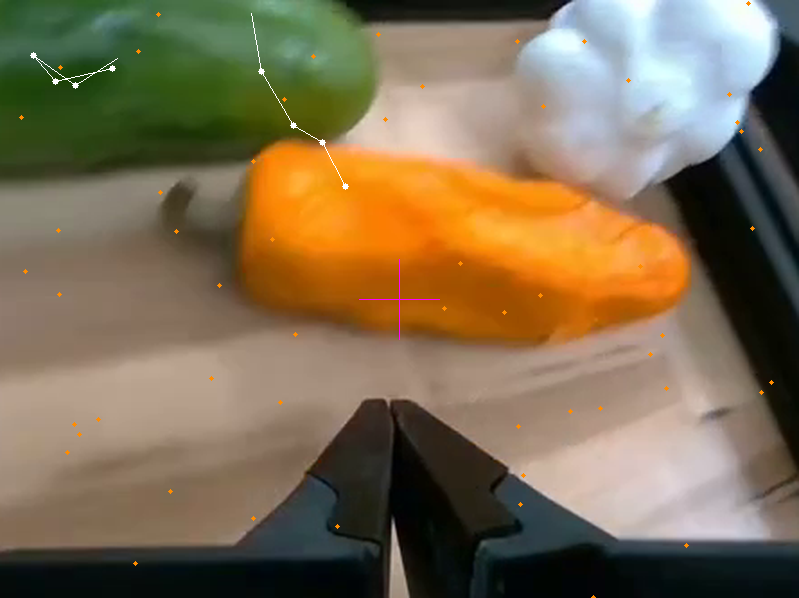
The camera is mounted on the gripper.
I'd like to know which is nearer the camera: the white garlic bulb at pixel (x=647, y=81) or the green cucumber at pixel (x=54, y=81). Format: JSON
{"estimate": "green cucumber"}
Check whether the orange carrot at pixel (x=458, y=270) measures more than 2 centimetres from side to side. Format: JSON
{"estimate": true}
